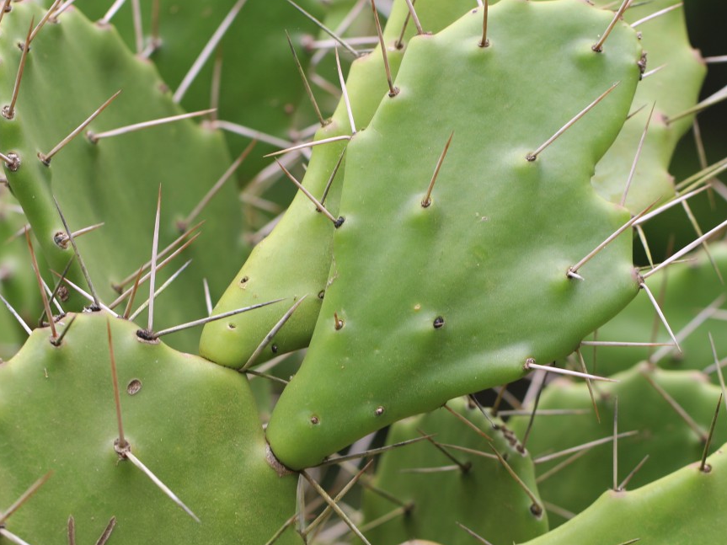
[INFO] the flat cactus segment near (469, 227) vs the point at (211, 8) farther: the point at (211, 8)
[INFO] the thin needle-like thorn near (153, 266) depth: 47.6 cm
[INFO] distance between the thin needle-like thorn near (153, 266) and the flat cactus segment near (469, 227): 10.5 cm
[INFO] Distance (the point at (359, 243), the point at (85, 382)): 9.3 cm
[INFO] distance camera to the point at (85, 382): 44.4 cm
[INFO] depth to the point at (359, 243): 46.2 cm
